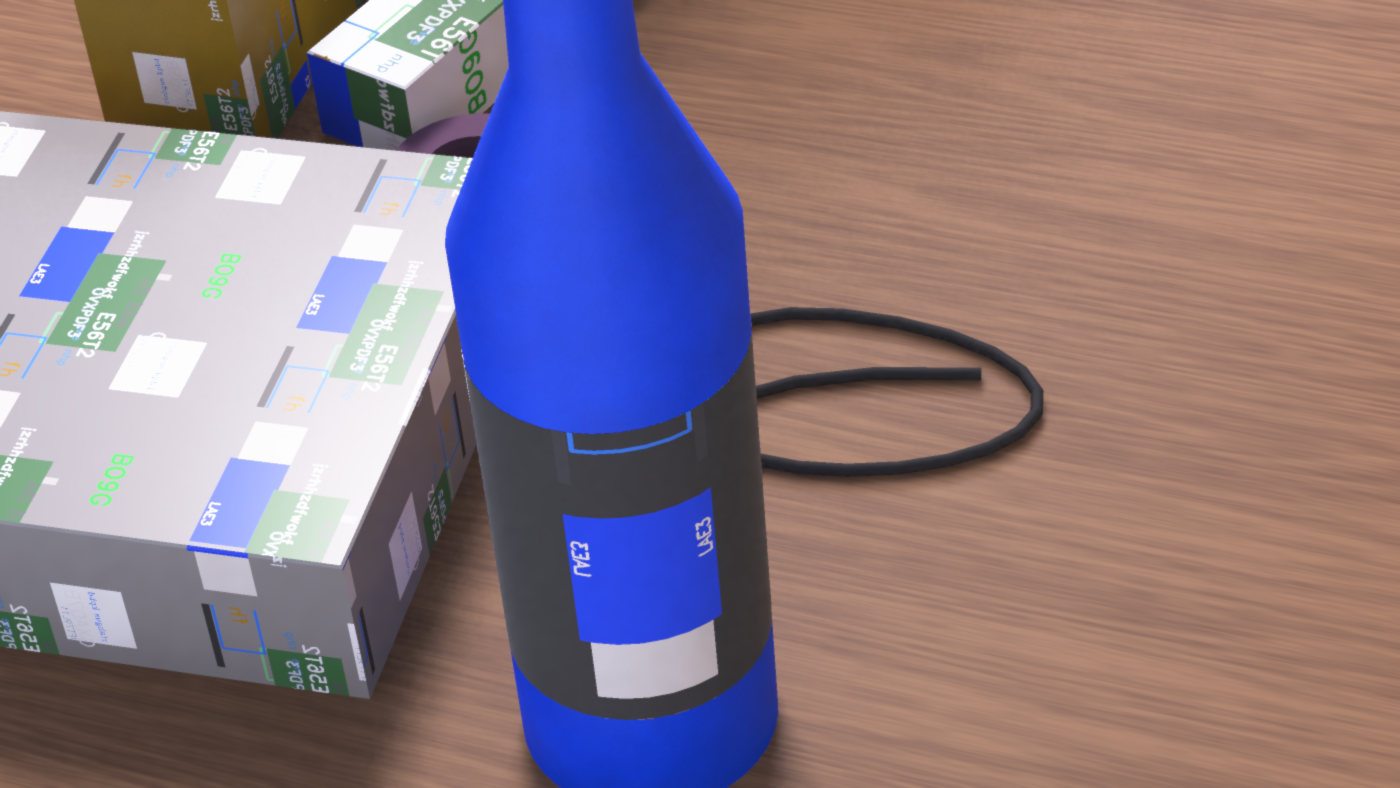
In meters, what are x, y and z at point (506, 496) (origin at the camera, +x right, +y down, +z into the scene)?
(-0.051, 0.027, 0.778)

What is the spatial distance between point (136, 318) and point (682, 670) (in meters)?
0.234

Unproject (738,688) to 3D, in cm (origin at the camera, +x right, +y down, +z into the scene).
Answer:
(1.1, 8.3, 82.8)

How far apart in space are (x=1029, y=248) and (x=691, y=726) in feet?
0.871

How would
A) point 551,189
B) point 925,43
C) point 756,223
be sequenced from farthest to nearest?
point 925,43
point 756,223
point 551,189

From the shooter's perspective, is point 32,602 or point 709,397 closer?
point 709,397

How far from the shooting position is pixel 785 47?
111.0cm

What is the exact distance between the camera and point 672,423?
747 millimetres

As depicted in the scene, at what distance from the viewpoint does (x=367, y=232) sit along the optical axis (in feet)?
3.131

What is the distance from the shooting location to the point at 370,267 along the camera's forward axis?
3.088 feet

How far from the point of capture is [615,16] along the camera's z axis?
0.691 metres

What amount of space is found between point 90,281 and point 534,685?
223 millimetres

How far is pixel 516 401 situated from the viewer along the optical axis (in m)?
0.745

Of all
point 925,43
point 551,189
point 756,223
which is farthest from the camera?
point 925,43

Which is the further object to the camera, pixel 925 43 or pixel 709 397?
pixel 925 43

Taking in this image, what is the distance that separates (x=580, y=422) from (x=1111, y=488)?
0.809 feet

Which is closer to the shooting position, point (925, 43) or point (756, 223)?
point (756, 223)

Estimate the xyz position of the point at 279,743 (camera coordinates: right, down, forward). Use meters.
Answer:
(-0.125, 0.104, 0.874)

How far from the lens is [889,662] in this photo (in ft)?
2.891

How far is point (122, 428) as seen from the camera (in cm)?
89.3

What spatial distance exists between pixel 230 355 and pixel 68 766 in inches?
5.34

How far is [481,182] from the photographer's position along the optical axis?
2.375 feet

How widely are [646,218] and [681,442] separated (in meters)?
0.068
